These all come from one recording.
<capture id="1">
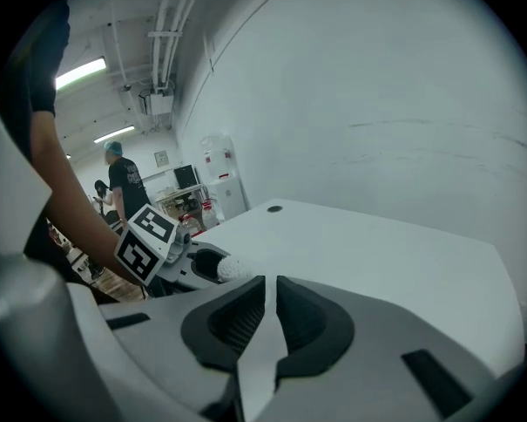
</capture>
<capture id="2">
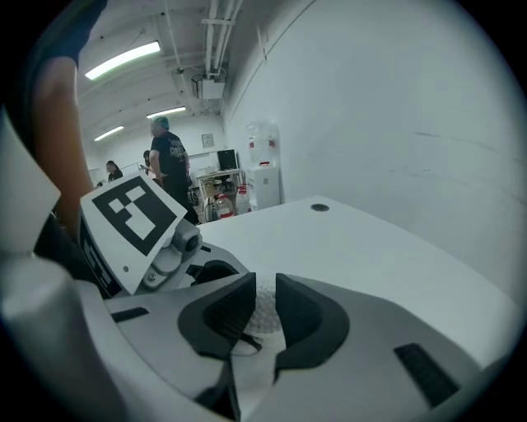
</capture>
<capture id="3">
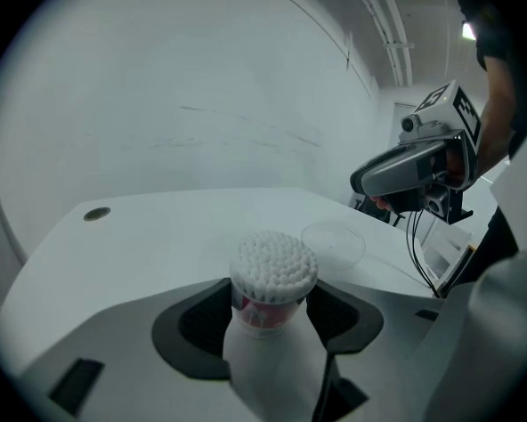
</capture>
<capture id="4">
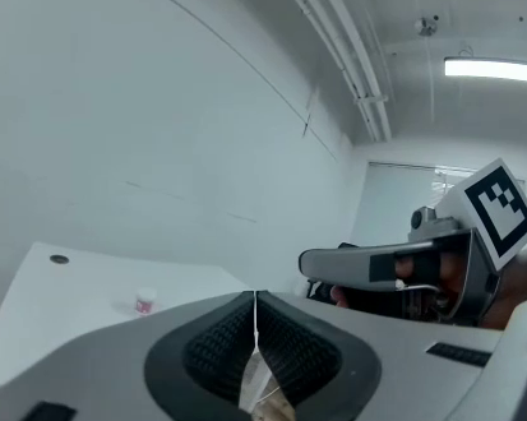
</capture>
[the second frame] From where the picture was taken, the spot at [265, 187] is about 128.8 cm away.
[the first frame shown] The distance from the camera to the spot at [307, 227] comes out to 39.7 cm.
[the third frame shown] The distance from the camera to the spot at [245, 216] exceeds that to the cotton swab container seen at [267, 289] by 26.3 cm.
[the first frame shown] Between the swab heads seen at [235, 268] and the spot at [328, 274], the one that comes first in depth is the swab heads seen at [235, 268].
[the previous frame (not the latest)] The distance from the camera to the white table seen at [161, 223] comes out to 22.6 cm.
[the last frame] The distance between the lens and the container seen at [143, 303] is 40.0 cm.
